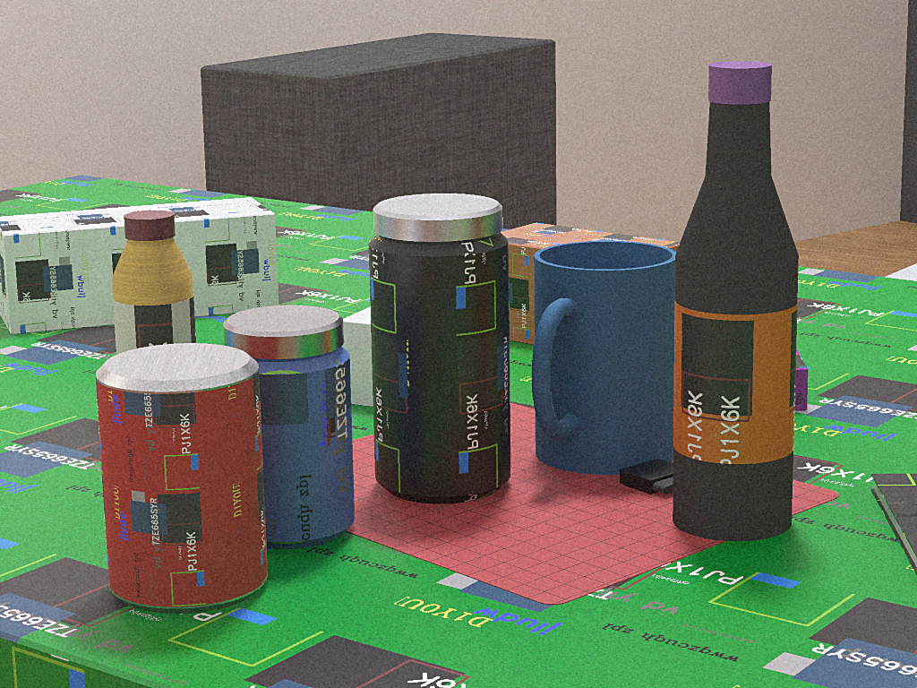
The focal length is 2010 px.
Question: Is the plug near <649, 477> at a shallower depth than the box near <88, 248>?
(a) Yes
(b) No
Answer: a

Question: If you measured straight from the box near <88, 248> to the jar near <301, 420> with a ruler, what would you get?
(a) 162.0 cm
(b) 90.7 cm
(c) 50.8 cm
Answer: c

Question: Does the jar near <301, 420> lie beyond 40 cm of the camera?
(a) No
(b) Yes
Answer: b

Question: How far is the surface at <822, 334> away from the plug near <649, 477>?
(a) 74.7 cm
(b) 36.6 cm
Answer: b

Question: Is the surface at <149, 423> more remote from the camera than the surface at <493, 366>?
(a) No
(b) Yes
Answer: a

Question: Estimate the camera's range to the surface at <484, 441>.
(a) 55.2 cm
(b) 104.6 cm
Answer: b

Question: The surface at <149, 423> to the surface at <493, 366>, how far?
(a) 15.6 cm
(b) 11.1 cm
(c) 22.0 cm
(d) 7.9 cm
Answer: c

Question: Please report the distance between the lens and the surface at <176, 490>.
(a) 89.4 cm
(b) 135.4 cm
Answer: a

